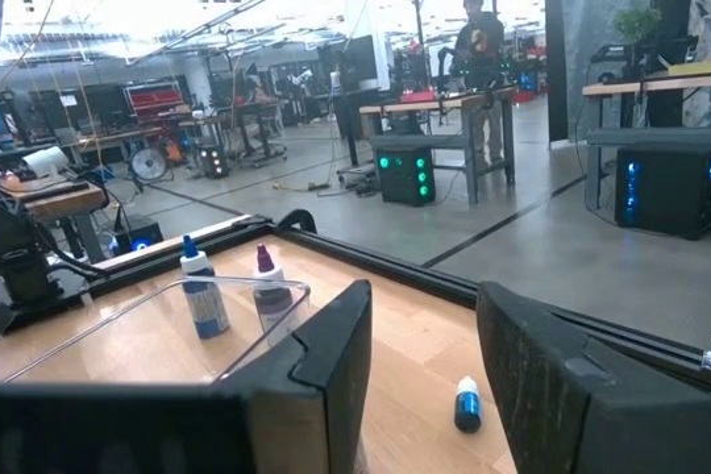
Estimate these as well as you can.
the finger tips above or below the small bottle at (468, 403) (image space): above
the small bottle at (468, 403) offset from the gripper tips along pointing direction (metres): 0.149
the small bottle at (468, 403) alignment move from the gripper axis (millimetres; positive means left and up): -53, -168
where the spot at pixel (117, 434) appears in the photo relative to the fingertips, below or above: below
